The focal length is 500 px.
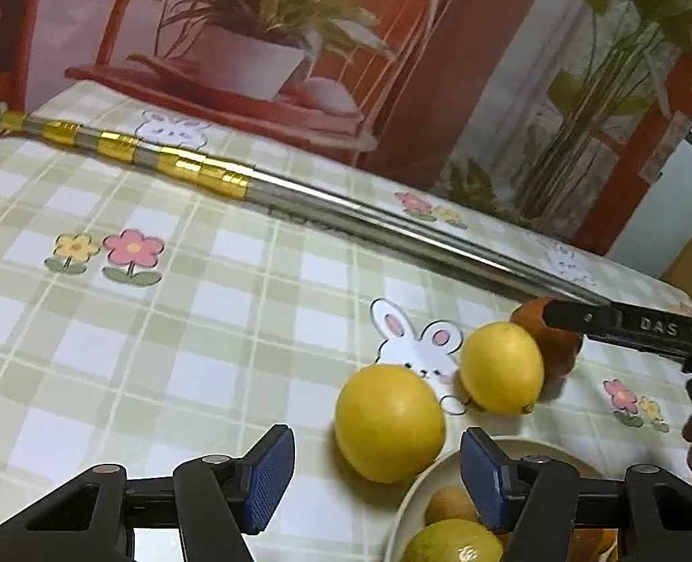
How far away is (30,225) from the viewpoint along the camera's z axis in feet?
0.930

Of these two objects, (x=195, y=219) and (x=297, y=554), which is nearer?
(x=297, y=554)

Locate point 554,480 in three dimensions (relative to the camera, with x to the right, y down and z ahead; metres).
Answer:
(0.042, 0.040, 0.088)

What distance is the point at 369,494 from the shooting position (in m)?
0.231

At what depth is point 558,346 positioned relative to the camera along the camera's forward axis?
0.326 metres

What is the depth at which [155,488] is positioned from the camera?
90 millimetres

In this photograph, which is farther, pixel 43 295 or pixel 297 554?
pixel 43 295

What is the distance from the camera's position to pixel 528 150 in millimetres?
733

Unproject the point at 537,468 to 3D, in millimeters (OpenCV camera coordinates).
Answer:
(41, 40, 95)

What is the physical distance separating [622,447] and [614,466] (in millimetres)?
27

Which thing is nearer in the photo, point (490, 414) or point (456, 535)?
point (456, 535)

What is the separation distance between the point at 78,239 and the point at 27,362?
0.103 meters

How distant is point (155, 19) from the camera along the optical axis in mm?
559

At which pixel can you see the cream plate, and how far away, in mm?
(419, 484), 212 mm

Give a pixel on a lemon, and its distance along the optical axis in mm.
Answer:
[502, 369], 282 mm

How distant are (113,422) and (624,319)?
0.899 feet

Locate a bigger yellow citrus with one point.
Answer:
(388, 422)

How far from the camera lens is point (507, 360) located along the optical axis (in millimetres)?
284

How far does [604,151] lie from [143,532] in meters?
0.826

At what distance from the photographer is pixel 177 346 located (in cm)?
26.0
